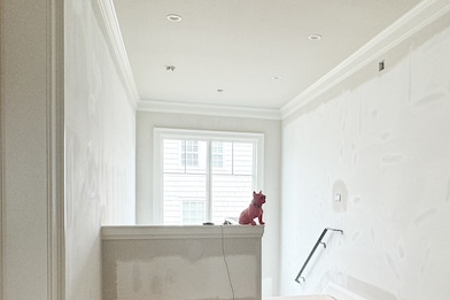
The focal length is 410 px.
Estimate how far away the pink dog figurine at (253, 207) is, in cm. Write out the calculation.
Edge pixels: (253, 191), (253, 225)
Actual size ≈ 32.1 cm
Size in pixels = 225 - 191 = 34 px
Depth = focal length × actual size / size in pixels = 410 × 32.1 / 34 = 387.1 cm
